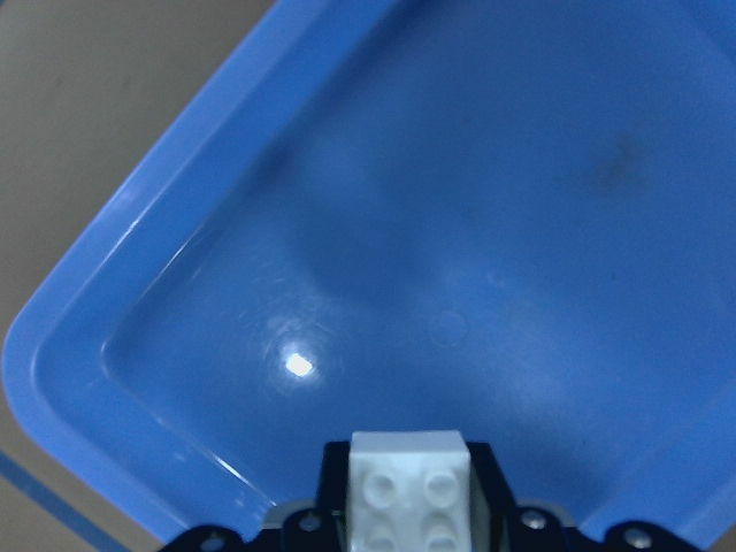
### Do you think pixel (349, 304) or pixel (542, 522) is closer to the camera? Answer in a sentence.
Pixel (542, 522) sits closer.

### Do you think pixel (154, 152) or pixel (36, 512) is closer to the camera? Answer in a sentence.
Pixel (154, 152) sits closer.

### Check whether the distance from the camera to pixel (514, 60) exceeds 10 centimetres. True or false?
True

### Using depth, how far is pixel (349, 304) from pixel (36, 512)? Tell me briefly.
Best guess: 15.9 centimetres.

